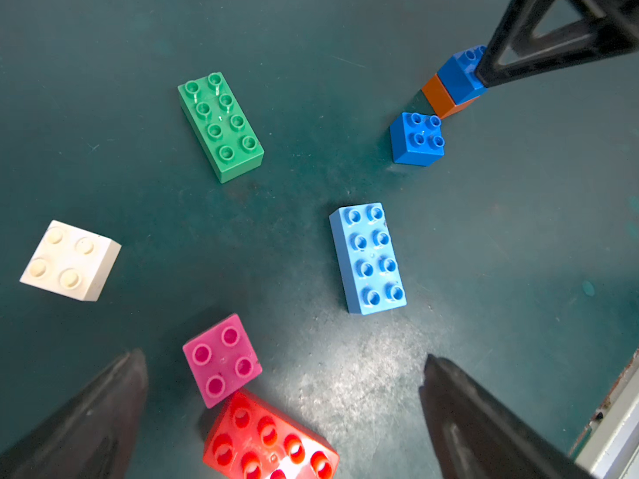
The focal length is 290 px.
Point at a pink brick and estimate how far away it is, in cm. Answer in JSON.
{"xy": [220, 354], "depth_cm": 15.2}
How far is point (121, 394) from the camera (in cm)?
8.3
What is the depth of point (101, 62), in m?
0.203
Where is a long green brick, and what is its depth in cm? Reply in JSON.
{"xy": [232, 147], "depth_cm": 18.5}
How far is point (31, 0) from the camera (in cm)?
20.4
